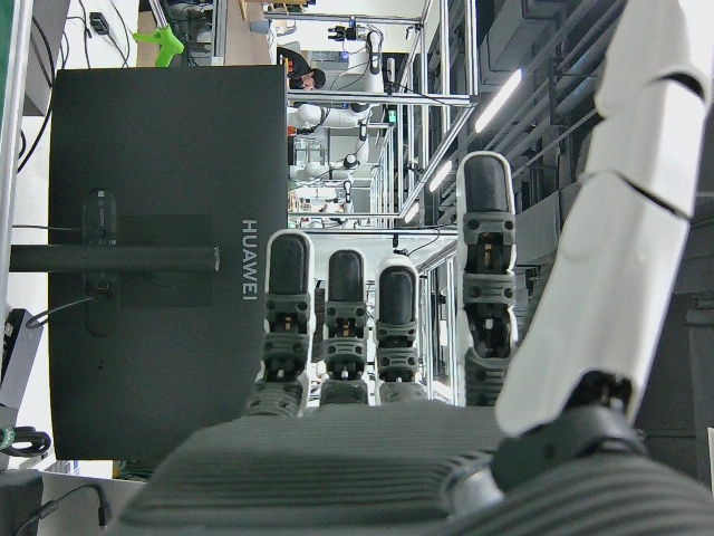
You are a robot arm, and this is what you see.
| pixel column 228, row 251/pixel column 575, row 266 closer to camera | Pixel column 575, row 266. |
| closest to lens, pixel column 640, row 354 or pixel column 193, row 232 | Pixel column 640, row 354. |
| more remote of pixel column 95, row 240 and pixel column 608, row 341 | Pixel column 95, row 240. |
